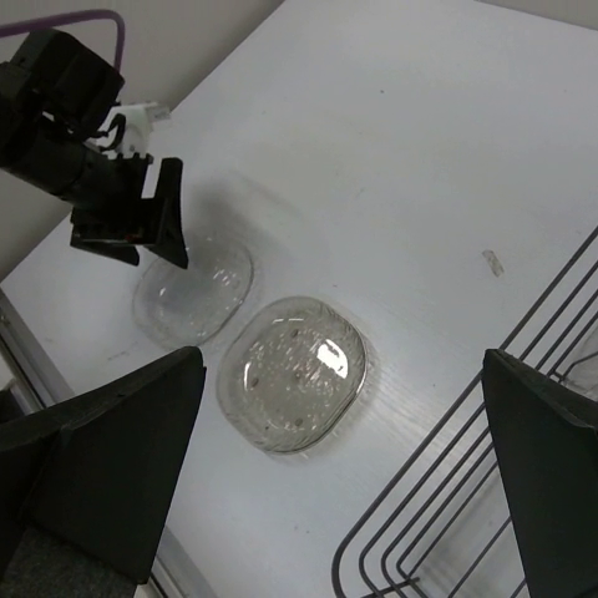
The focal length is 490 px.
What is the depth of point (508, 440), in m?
0.121
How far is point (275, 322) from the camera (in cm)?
50.8
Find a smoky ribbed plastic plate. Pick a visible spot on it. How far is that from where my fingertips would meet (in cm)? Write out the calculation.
Where the fingertips would meet: pixel (340, 358), depth ≈ 14.9 cm
Smoky ribbed plastic plate: pixel (292, 373), depth ≈ 47.7 cm
Ahead = object depth − fingertip depth = 47.7 − 14.9 = 32.8 cm
Right of the fingertips ≈ -6.0 cm
Down from the fingertips ≈ 5.7 cm
Straight-line distance = √(ahead² + right² + down²) = √(32.8² + (-6.0)² + 5.7²) = 33.8 cm
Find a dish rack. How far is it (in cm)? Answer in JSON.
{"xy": [419, 542], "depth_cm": 37.8}
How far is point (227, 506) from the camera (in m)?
0.439
